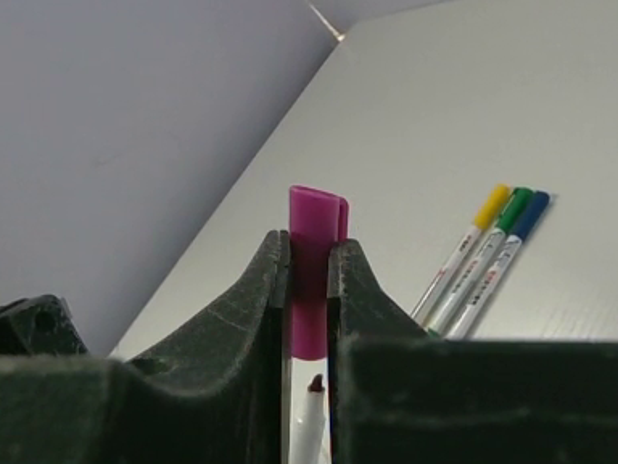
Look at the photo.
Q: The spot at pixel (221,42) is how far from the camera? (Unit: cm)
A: Approximately 87.6 cm
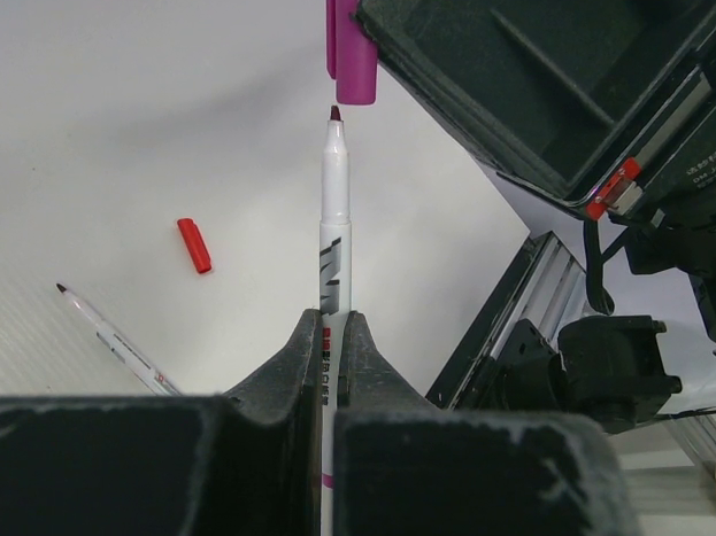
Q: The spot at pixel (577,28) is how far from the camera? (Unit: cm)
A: Approximately 12.3 cm
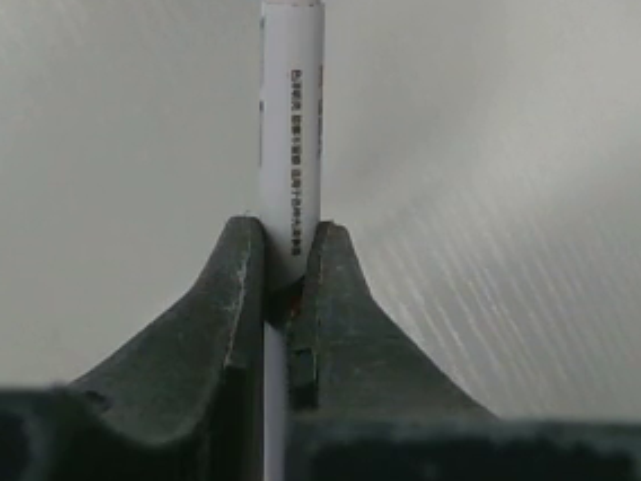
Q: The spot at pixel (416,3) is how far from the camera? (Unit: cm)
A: Approximately 22.3 cm
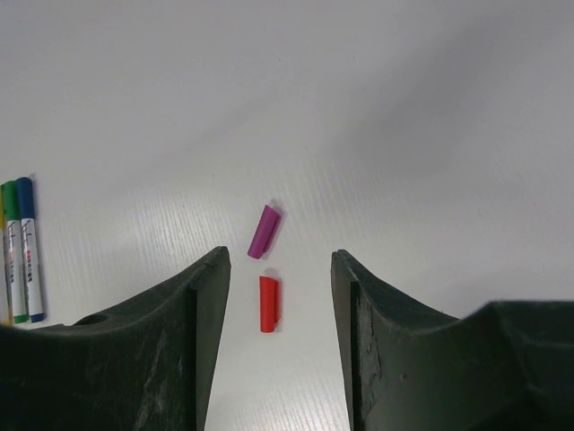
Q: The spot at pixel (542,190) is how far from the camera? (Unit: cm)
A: Approximately 23.4 cm
